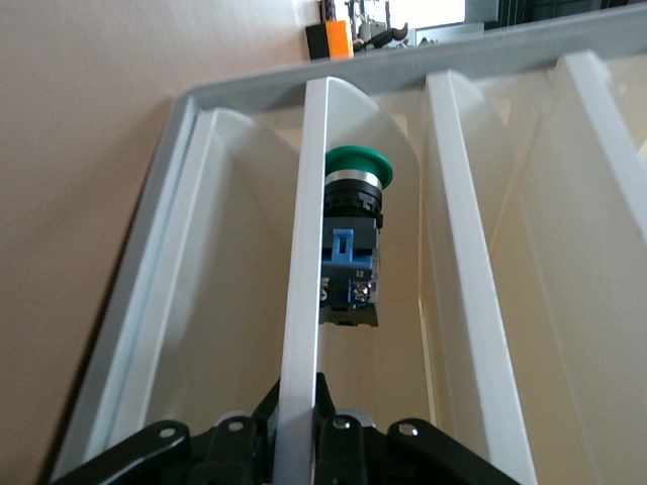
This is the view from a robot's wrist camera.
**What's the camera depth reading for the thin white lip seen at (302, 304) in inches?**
around 5.7 inches

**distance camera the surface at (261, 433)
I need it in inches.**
around 4.8 inches

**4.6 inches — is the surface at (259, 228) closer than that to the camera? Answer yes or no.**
no

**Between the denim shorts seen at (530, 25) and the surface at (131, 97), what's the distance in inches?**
I don't see the denim shorts anywhere in the frame.

